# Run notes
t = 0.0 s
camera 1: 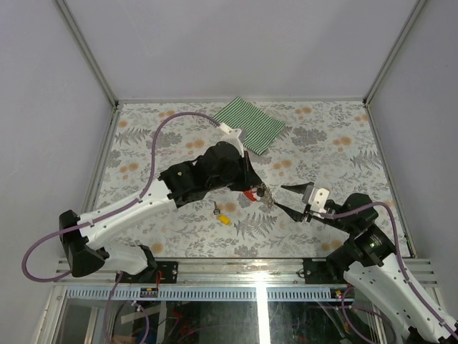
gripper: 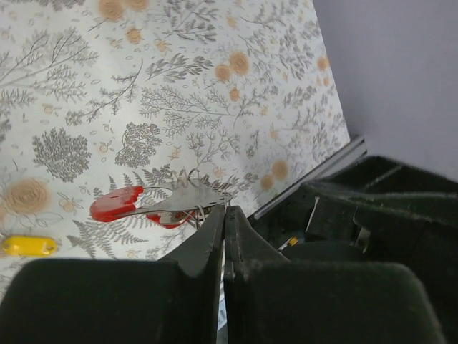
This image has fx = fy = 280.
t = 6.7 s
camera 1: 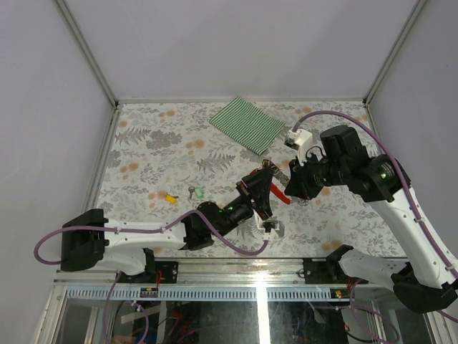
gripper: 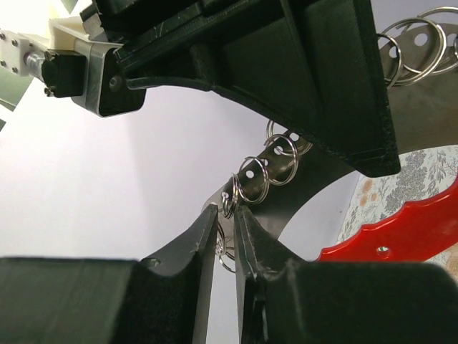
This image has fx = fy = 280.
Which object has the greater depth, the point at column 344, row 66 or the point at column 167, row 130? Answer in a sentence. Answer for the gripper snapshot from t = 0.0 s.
The point at column 344, row 66 is the more distant one.
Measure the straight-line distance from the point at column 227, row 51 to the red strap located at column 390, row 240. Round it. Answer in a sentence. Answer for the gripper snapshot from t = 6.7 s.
That's roughly 11 centimetres.
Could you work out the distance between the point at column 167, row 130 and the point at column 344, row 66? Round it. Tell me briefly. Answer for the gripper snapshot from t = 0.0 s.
~47 centimetres
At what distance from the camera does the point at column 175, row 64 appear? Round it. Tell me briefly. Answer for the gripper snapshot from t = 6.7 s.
About 12 centimetres.
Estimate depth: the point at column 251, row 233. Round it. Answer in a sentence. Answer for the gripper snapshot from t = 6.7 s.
That's 10 centimetres.
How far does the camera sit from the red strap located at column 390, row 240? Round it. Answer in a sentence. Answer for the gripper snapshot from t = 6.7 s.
That's 13 centimetres.
